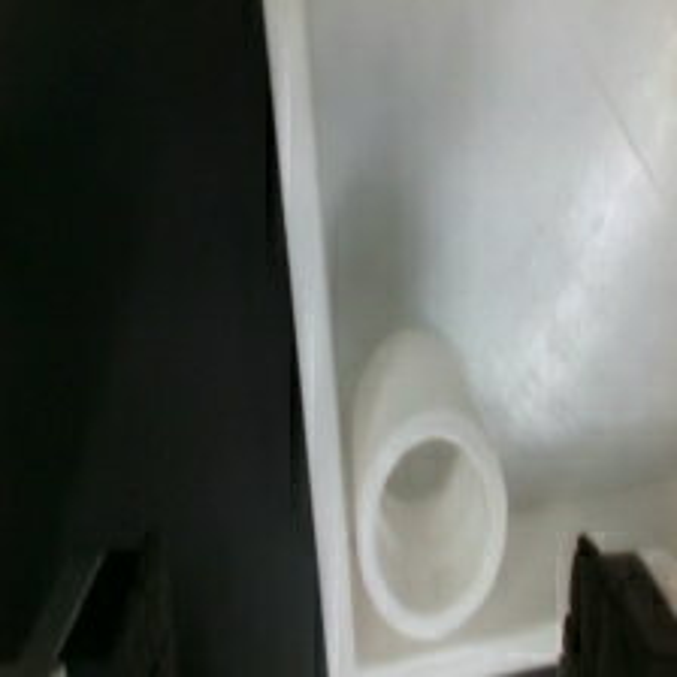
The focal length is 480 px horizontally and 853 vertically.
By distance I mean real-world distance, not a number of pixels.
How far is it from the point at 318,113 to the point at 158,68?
40 mm

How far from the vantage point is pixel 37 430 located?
136mm

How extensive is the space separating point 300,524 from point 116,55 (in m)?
0.09

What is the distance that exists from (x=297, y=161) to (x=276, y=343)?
3.0 centimetres

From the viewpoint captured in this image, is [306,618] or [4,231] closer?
[4,231]

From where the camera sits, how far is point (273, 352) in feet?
0.44

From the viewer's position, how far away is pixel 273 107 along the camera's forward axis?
0.12 meters

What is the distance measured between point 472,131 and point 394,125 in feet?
0.07

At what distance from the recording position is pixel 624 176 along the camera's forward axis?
129 mm

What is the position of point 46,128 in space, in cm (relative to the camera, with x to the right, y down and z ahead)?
(-7.4, -2.9, 12.0)

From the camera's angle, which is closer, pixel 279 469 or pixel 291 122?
pixel 291 122

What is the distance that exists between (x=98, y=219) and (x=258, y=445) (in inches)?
2.15

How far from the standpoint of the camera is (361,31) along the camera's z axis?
11.8 cm

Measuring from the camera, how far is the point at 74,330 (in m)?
0.13

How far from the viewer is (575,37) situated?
0.12 metres

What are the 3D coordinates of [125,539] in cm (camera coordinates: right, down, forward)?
(-6.5, 3.5, 14.4)

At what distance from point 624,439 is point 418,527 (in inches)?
2.53

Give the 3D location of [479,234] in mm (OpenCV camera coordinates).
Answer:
(37, -15, 130)

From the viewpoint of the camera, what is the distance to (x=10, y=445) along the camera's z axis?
136 mm

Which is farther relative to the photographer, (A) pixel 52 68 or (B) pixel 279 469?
(B) pixel 279 469

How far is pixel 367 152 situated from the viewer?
4.90 inches
